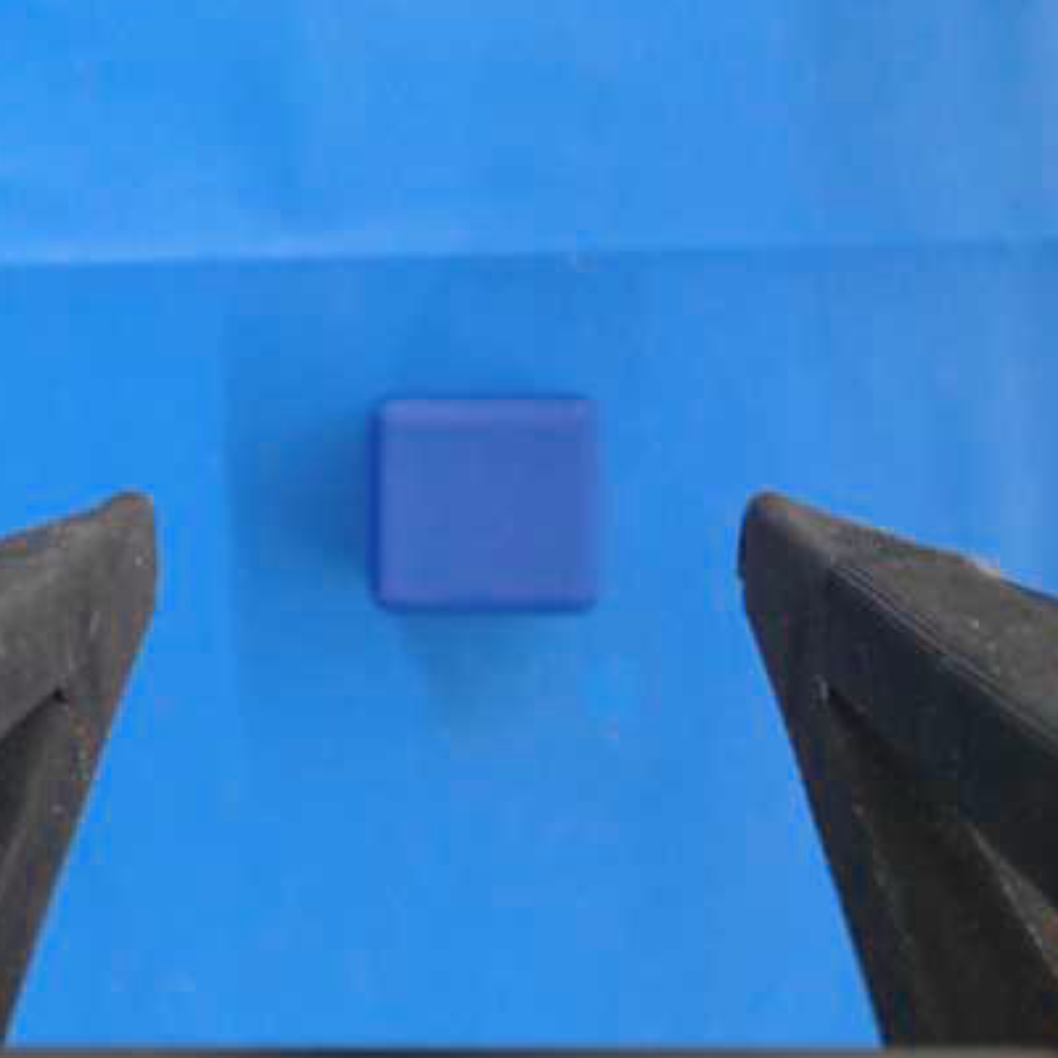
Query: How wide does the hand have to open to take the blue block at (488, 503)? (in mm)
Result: approx. 40 millimeters
